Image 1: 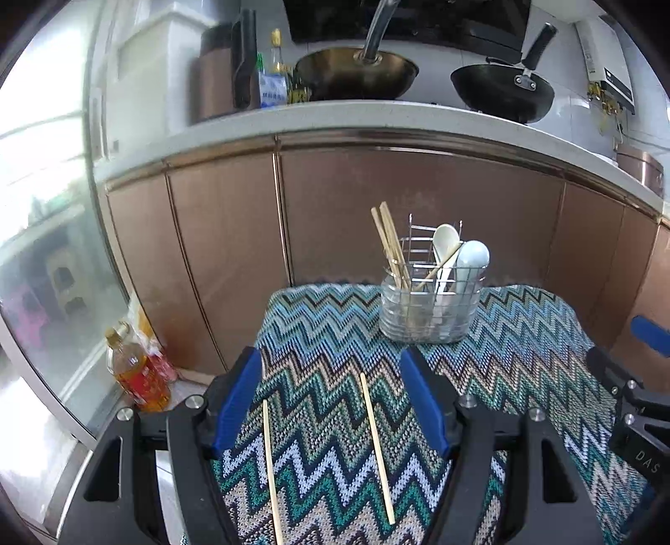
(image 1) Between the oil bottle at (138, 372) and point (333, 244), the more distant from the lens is the oil bottle at (138, 372).
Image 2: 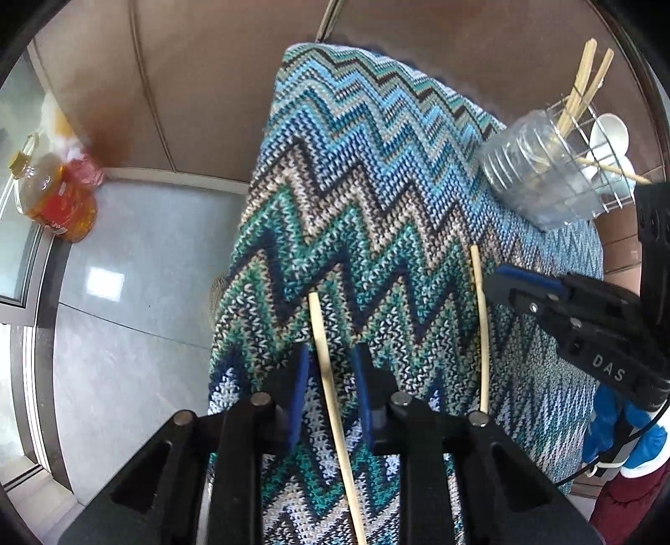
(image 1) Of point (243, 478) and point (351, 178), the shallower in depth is point (243, 478).
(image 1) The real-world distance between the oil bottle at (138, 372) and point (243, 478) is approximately 665 mm.
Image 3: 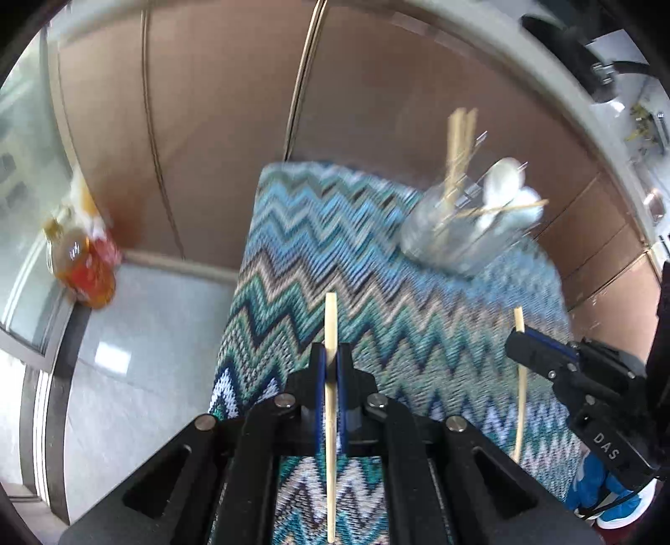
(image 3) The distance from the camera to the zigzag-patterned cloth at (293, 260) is 276 mm.
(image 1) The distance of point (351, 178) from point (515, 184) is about 309 mm.
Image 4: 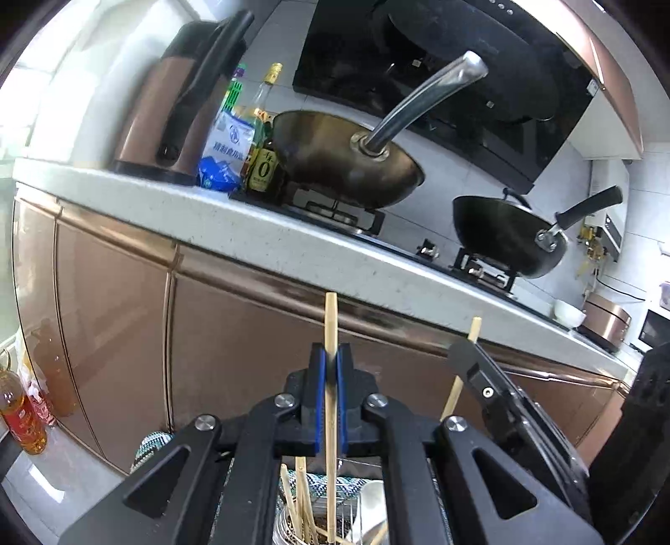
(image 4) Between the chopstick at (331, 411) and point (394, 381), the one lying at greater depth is point (394, 381).
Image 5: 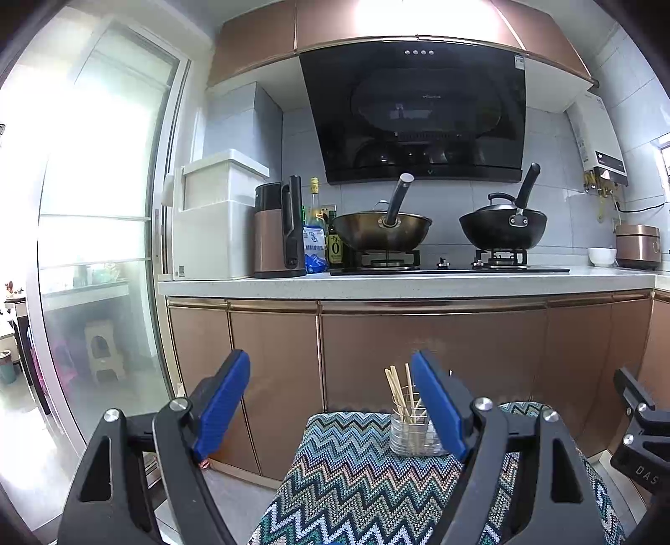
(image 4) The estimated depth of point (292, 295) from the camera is 241 mm.
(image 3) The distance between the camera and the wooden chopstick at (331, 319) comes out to 124 mm.
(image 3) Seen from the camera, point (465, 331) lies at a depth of 291 mm.
